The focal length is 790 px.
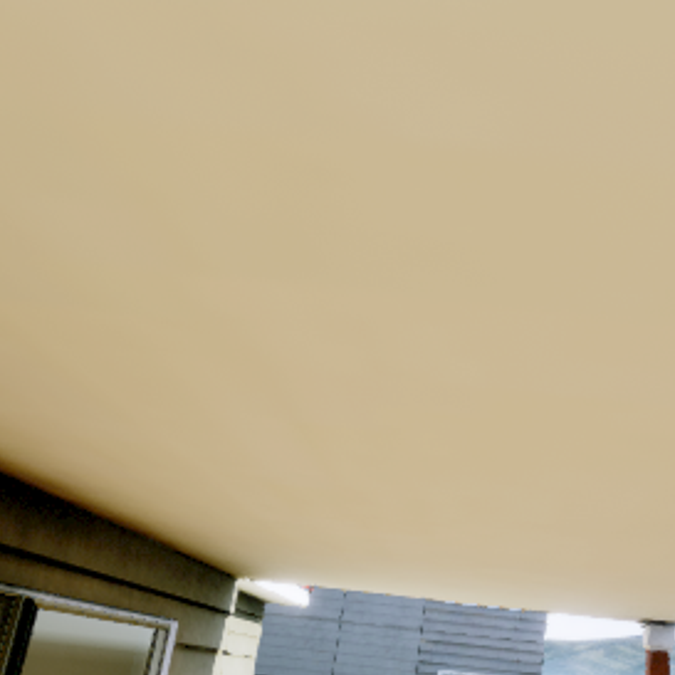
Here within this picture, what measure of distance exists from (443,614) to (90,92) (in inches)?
762

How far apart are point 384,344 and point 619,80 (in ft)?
2.28

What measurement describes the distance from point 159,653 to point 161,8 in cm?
415

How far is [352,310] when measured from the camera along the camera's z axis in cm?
123

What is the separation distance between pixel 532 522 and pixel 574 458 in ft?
2.59

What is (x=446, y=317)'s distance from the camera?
3.91ft

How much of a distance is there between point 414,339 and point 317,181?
417mm

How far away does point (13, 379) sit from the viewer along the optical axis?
1865 mm

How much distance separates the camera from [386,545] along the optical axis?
3279 mm

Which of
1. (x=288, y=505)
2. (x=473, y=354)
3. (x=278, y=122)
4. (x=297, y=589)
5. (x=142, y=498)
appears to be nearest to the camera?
(x=278, y=122)

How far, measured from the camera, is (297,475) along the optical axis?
2.32 metres

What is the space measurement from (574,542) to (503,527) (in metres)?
0.30

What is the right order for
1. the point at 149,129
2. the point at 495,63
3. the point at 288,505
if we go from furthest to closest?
the point at 288,505, the point at 149,129, the point at 495,63

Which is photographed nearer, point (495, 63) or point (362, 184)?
point (495, 63)

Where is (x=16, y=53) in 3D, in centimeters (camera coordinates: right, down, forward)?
(-29, -26, 85)

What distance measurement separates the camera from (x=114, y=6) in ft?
2.52

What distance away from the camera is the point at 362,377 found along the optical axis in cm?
148

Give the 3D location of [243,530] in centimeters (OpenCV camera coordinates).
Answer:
(-38, 84, 343)

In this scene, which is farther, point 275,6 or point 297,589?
point 297,589

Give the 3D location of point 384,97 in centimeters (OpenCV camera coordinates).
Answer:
(5, -22, 79)

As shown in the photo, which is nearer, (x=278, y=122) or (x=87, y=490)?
(x=278, y=122)

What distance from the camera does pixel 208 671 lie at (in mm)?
5057

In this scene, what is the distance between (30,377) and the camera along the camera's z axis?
1827mm
